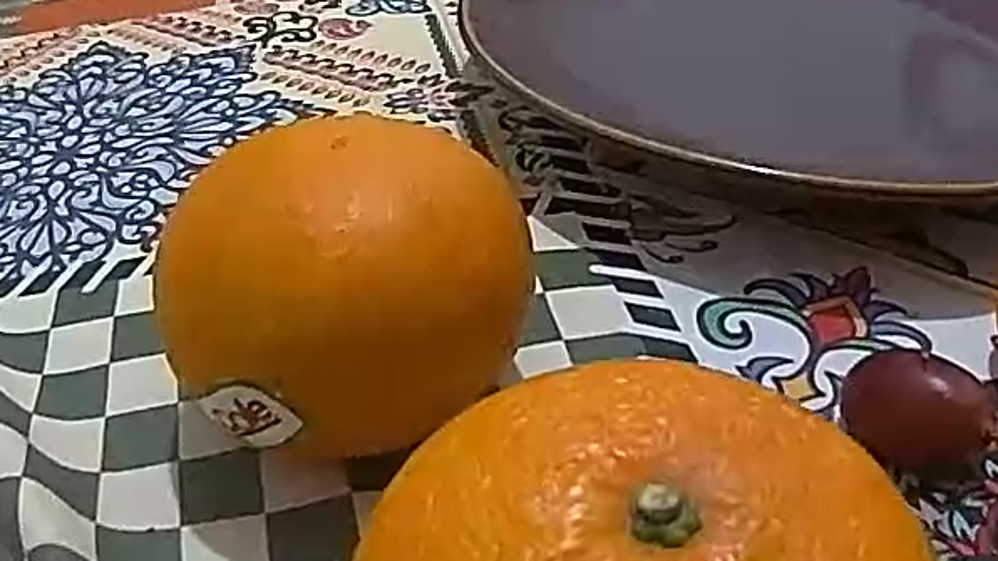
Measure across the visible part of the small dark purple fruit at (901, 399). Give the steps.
True span ≈ 2.7 cm
Endpoints: (858, 364), (979, 461)
Span in the image = √((979 − 858)² + (461 − 364)²) = 155 px
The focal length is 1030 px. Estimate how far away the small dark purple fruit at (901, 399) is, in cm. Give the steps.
Depth = focal length × true span / span in the image = 1030 × 2.7 / 155 = 17.9 cm
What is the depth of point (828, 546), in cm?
9.6
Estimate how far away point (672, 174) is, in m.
0.250
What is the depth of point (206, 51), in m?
0.296
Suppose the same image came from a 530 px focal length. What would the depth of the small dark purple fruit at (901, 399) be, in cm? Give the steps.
Depth = focal length × true span / span in the image = 530 × 2.7 / 155 = 9.2 cm
